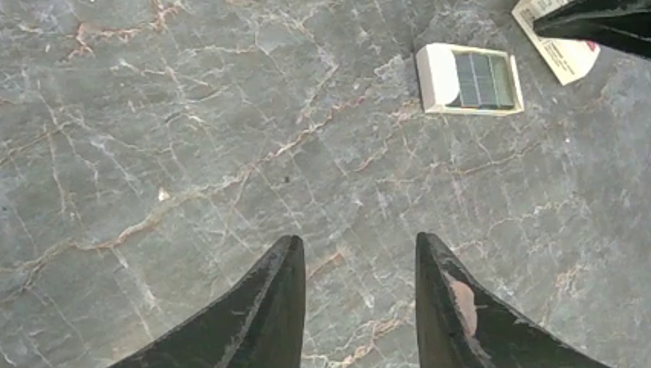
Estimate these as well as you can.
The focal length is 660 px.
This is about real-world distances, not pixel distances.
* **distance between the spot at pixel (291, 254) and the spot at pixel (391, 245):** 16.0 centimetres
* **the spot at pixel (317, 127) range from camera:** 27.8 centimetres
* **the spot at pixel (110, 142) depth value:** 22.9 centimetres
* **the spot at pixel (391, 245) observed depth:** 28.8 centimetres
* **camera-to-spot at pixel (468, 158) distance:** 32.5 centimetres
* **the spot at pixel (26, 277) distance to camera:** 20.8 centimetres
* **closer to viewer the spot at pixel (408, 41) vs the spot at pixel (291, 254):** the spot at pixel (291, 254)
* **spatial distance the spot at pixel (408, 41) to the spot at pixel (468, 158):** 6.4 centimetres
